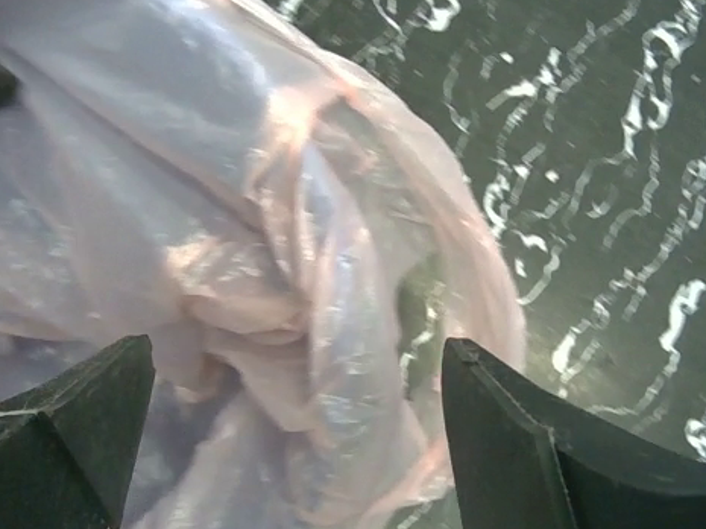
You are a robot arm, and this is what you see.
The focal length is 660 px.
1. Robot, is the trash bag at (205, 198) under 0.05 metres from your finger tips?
Nope.
